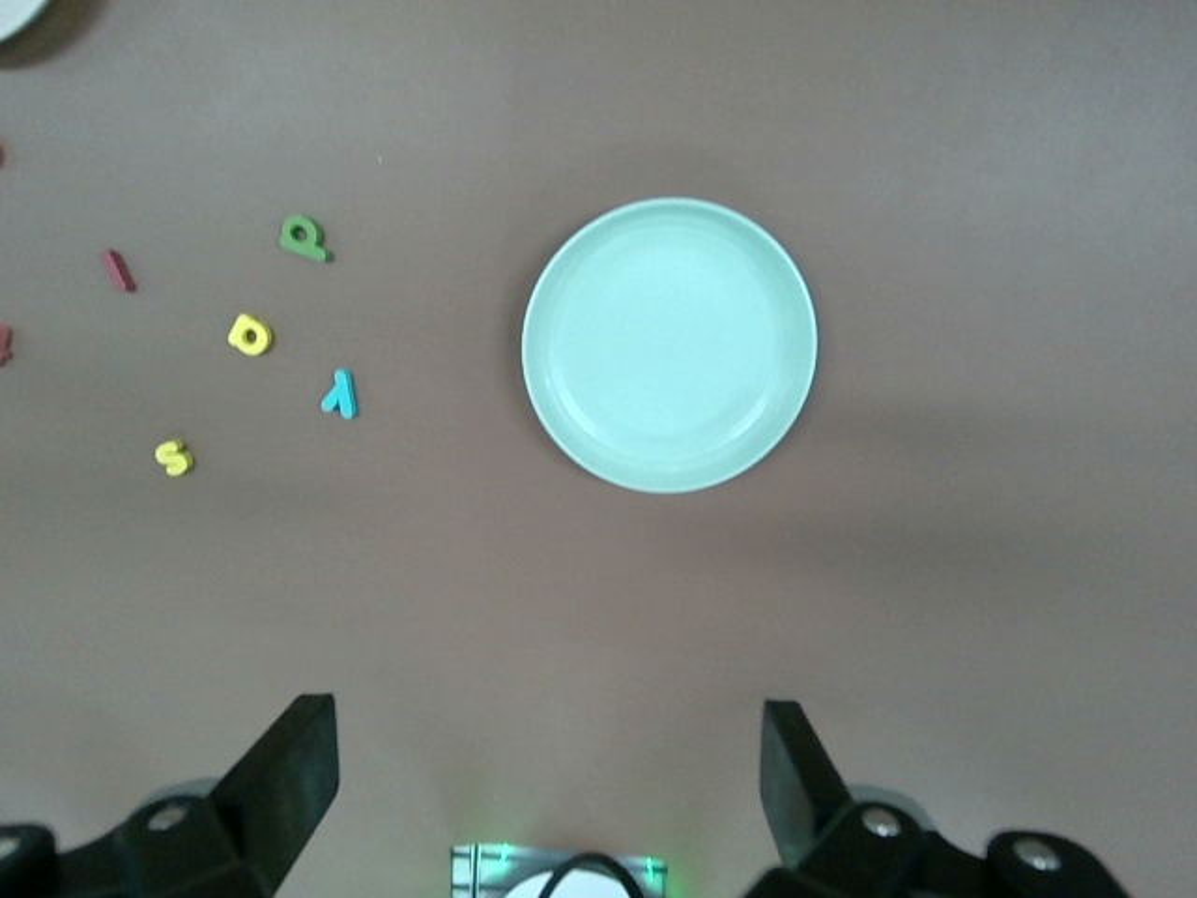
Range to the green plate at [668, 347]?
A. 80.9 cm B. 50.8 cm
B
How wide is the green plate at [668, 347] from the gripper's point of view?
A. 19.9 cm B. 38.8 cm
A
